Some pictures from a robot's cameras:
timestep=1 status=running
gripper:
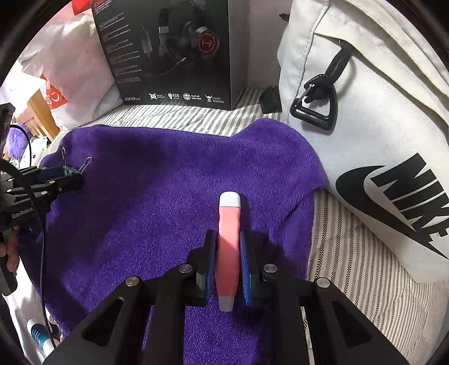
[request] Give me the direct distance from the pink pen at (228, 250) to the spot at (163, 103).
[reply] 24.3 cm
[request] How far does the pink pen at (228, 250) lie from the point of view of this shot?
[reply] 11.1 cm
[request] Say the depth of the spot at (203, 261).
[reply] 8.0 cm
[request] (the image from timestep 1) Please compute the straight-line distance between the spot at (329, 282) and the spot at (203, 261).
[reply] 6.2 cm
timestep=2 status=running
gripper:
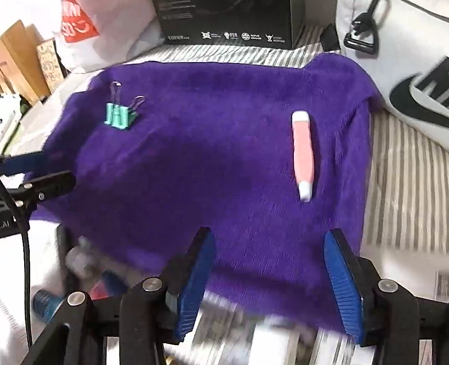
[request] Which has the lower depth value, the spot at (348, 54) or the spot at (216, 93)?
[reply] The spot at (348, 54)
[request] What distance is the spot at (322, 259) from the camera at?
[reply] 17.3 cm
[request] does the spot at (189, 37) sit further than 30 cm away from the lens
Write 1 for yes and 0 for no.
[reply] 1
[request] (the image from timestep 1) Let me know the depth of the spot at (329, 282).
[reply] 6.2 cm
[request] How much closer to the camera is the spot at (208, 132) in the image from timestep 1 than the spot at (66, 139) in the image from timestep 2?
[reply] 8.7 cm
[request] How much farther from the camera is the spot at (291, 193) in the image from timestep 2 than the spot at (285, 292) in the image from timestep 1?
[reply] 14.8 cm
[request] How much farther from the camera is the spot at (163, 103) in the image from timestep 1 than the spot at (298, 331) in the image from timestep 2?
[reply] 8.0 cm
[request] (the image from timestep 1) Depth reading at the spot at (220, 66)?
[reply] 16.5 cm
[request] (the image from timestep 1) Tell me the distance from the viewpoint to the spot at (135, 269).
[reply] 11.7 cm
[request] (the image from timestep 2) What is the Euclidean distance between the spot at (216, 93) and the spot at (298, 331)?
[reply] 24.3 cm
